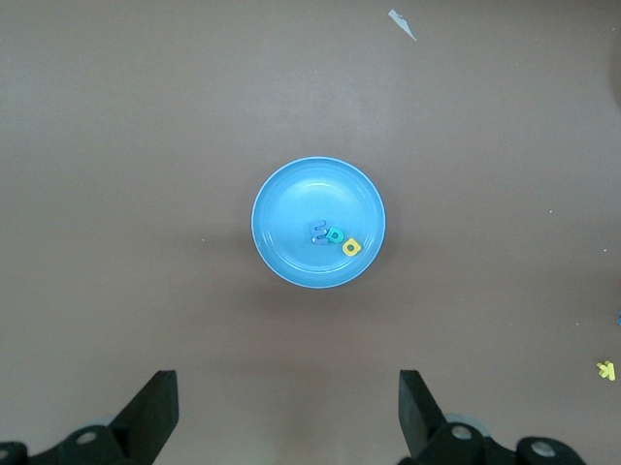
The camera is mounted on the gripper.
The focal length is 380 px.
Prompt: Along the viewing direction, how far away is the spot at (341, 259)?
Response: 581 mm

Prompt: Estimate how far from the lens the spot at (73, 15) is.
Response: 523 mm

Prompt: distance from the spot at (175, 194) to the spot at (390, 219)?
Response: 331 mm

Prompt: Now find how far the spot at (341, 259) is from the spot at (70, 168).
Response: 433 mm

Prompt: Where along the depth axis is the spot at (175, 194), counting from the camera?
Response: 571 mm

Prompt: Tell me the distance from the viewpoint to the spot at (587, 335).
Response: 613 mm

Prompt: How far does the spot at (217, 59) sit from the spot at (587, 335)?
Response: 724 mm

